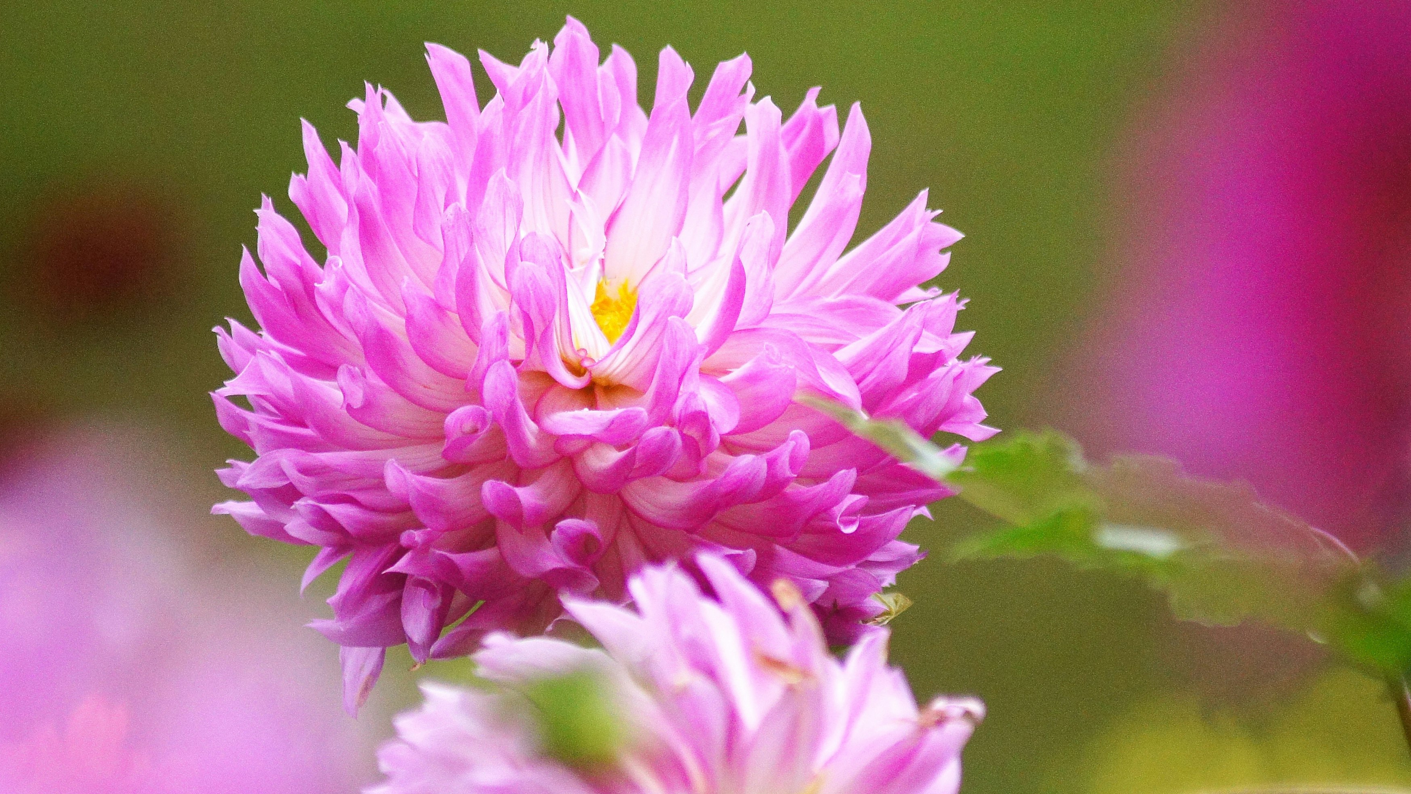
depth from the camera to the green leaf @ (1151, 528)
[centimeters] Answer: About 29.7 cm.
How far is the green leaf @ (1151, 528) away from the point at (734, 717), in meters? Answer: About 0.070 m apart.
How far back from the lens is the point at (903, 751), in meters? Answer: 0.294 m from the camera.
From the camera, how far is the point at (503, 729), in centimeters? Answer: 29.0 cm, roughly.
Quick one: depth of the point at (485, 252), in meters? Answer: Somewhere near 0.429 m.
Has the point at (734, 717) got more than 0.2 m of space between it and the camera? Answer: Yes
